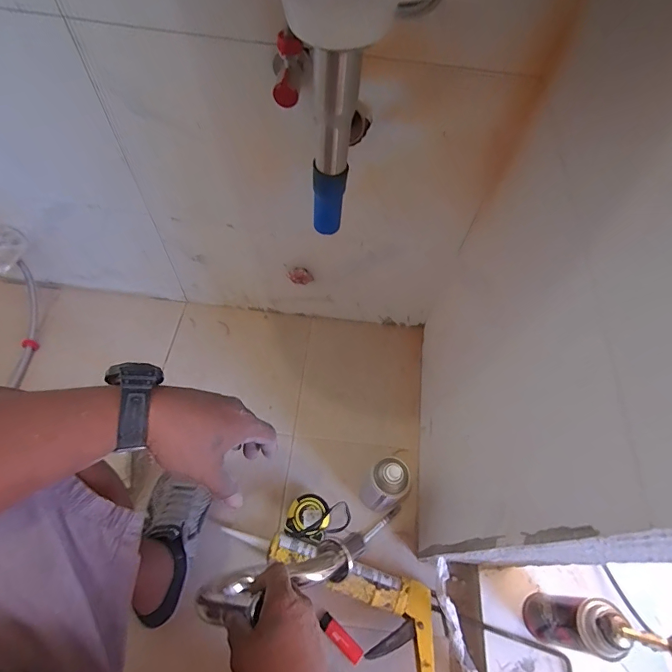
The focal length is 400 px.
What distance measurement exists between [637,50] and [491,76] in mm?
145

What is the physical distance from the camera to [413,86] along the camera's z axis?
49.3 centimetres

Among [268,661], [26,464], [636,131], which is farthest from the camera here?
[636,131]

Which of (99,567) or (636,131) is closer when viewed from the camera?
(99,567)

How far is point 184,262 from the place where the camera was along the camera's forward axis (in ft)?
2.78

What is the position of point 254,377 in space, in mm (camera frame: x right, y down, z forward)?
(-179, 90, 884)

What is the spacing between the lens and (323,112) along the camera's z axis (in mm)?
351

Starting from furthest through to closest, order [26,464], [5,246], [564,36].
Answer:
[5,246] → [564,36] → [26,464]

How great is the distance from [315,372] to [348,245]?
0.957ft

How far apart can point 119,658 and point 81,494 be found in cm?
17.0

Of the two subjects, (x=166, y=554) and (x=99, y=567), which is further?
(x=166, y=554)

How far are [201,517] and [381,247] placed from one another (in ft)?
1.89

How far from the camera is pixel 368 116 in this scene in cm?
52.9

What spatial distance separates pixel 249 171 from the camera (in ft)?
2.16

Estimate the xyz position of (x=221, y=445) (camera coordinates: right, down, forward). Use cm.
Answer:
(-10.1, 9.7, 35.6)

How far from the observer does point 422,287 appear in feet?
2.62

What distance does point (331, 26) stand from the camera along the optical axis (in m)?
0.28

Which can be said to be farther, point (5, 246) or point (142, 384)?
point (5, 246)

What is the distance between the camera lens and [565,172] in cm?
53.9

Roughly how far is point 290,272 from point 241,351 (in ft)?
0.78

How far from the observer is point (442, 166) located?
1.932 ft

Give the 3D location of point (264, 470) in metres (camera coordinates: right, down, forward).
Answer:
(-0.141, 0.264, 0.793)

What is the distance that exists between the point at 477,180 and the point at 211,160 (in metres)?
0.41
